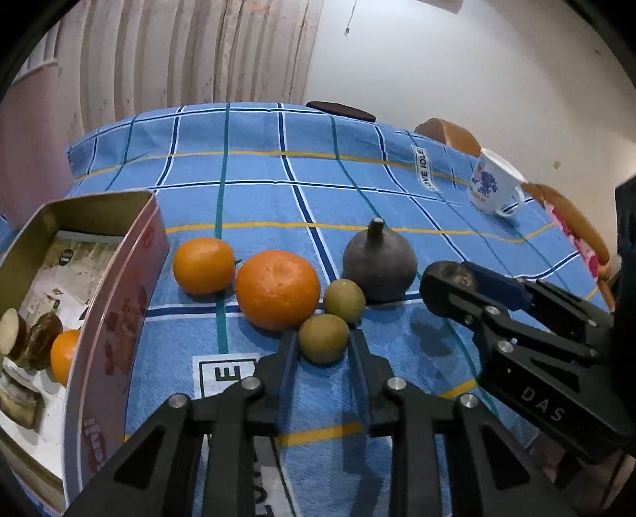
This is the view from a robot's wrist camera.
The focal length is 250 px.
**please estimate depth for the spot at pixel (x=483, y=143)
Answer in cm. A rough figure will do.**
Approximately 183 centimetres.

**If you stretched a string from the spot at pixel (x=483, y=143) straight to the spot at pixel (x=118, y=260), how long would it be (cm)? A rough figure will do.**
Approximately 282 centimetres.

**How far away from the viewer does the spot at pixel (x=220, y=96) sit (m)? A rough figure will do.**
Approximately 1.05 metres.

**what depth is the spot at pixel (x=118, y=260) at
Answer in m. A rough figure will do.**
Approximately 0.09 metres.

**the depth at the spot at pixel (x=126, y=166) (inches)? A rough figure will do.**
Approximately 9 inches.

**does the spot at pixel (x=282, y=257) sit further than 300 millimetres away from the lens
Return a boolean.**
False

